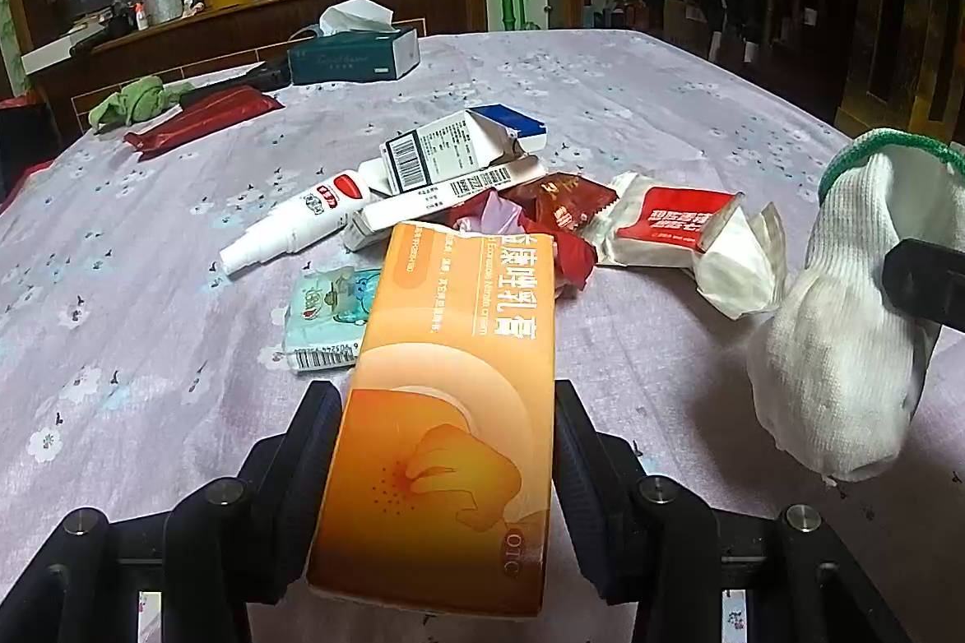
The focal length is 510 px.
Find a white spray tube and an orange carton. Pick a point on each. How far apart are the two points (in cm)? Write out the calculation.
White spray tube: at (298, 225), depth ≈ 27.2 cm
Orange carton: at (469, 307), depth ≈ 12.1 cm
Difference in the image plane ≈ 9.1 cm
Depth difference = 27.2 − 12.1 = 15.1 cm
Total distance = √(difference in the image plane² + depth difference²) = √(9.1² + 15.1²) = 17.6 cm
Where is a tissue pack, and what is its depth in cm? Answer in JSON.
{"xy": [676, 228], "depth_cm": 22.0}
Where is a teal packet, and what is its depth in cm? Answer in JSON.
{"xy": [329, 314], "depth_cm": 20.6}
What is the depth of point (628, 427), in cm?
17.0
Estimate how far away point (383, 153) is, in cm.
30.9
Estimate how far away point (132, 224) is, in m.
0.33
